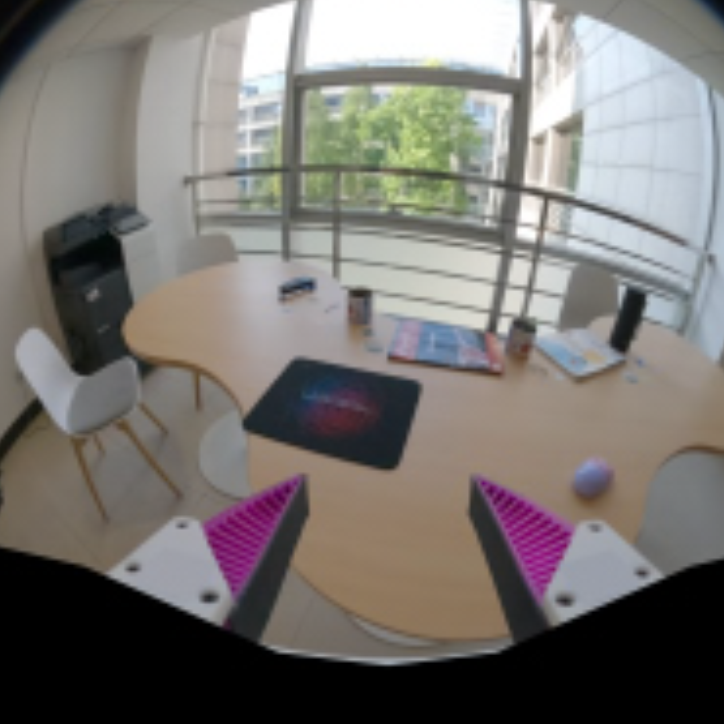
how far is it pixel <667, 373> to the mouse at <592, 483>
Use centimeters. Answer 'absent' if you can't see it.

68.6 cm.

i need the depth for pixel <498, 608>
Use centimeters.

32.1 cm.

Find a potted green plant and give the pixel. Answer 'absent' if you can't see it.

absent

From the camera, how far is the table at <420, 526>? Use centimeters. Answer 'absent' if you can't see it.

44.1 cm.

